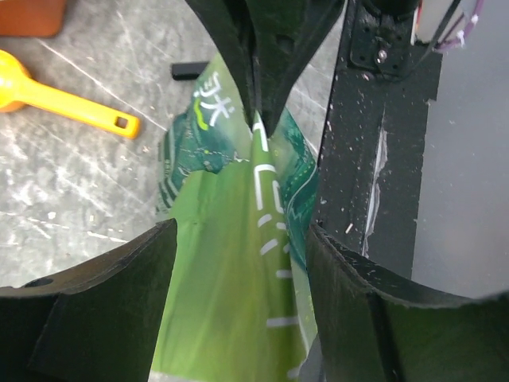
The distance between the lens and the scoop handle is 30 centimetres.
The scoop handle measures 2 centimetres across.
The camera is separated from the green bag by 18 centimetres.
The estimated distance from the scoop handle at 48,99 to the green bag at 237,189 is 24 centimetres.
